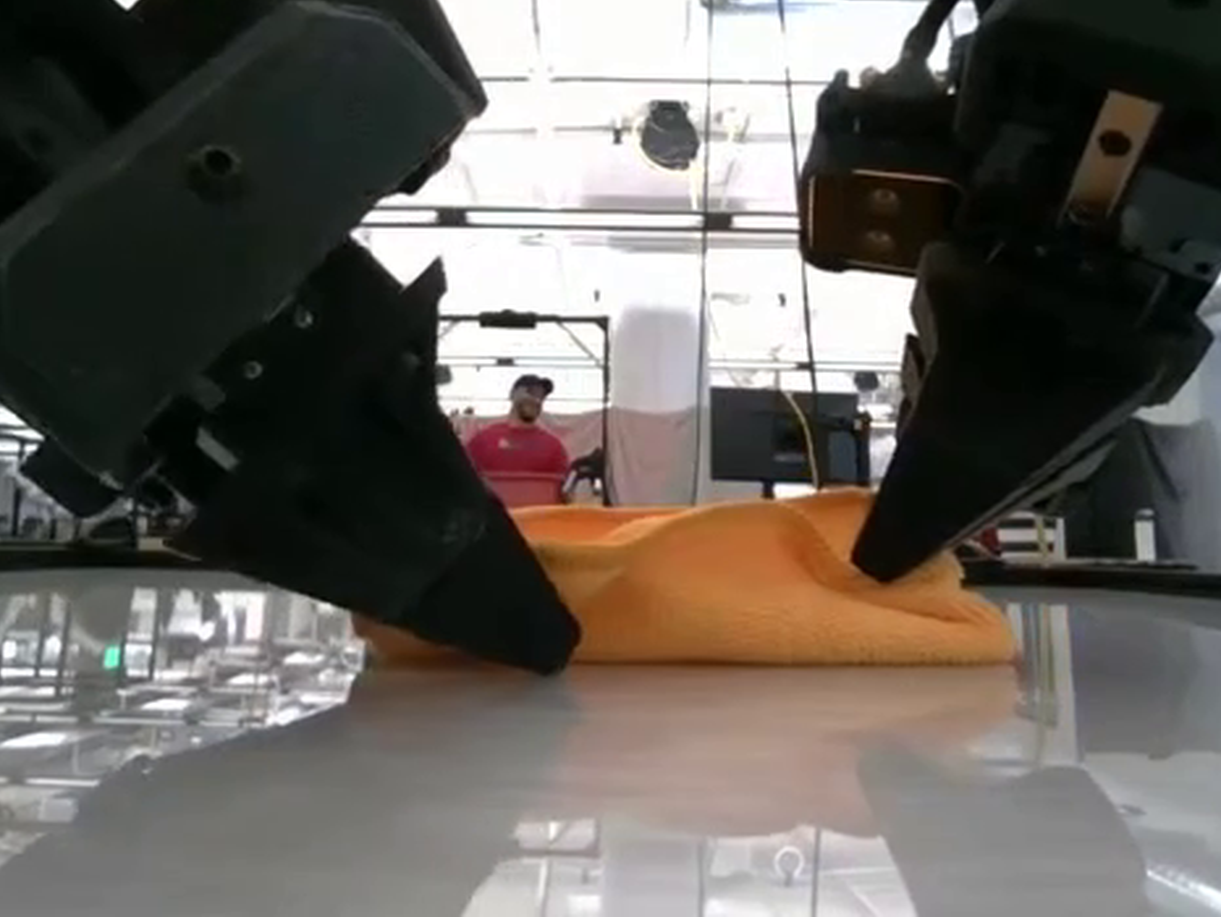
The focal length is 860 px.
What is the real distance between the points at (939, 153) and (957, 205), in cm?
1.7
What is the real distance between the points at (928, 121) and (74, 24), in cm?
19.5
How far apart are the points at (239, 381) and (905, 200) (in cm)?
19.9
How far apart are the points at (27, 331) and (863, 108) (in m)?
0.215
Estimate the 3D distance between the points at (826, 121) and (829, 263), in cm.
4.9
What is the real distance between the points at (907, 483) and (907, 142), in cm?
9.5
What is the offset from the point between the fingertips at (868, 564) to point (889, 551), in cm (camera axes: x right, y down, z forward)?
0.3, -0.4, -0.5
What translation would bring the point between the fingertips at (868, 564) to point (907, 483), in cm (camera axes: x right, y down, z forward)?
0.8, -2.0, -0.4
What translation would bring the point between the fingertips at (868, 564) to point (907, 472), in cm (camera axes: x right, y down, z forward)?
0.8, -2.3, -0.3
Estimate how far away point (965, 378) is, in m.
0.211
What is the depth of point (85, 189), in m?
0.072
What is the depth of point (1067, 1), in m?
0.153
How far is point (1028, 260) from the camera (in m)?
0.197
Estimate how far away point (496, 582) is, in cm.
15.3
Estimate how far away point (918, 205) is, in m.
0.242
